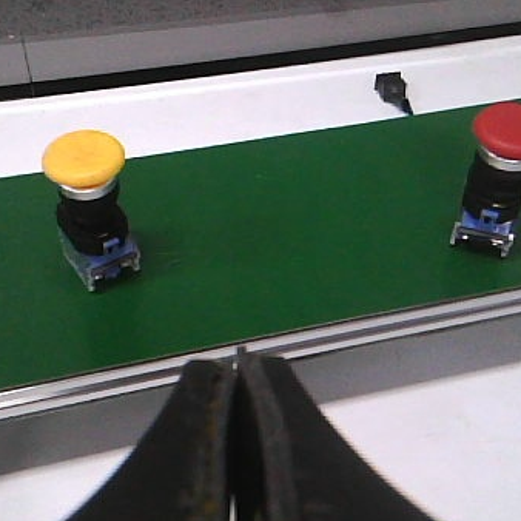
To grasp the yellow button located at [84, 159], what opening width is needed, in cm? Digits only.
3.5
